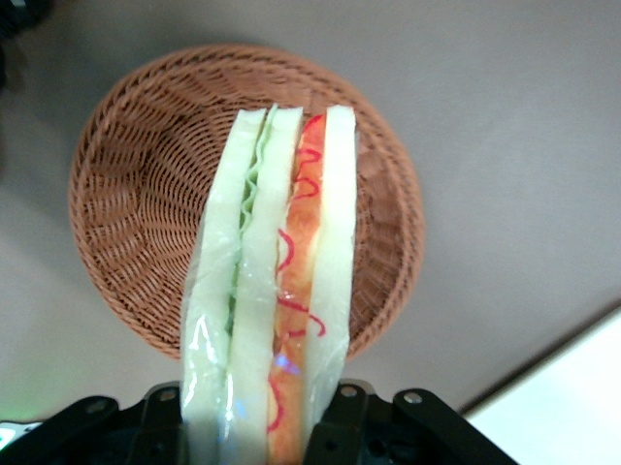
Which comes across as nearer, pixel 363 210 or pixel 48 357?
pixel 363 210

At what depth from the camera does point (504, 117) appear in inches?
12.12

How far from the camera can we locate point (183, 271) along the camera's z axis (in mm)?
372

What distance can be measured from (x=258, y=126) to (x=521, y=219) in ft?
0.954

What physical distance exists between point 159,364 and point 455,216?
366mm

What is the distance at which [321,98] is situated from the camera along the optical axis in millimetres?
271

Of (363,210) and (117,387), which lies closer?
(363,210)

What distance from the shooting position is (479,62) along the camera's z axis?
0.963 ft

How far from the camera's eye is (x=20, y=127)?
1.120ft

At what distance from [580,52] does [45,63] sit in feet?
1.421

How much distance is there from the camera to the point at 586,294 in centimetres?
36.3

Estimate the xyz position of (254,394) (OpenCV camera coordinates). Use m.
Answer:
(-0.015, 0.041, 0.097)

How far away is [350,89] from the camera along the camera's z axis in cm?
25.9

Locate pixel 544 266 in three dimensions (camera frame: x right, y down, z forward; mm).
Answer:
(220, 28, 355)

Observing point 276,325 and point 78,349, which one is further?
point 78,349

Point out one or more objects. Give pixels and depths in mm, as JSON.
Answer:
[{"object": "basket", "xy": [127, 212], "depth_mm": 346}, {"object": "wrapped wedge", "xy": [276, 292], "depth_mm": 107}]

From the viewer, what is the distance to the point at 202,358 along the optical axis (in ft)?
0.333

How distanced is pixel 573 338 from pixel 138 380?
0.487 metres
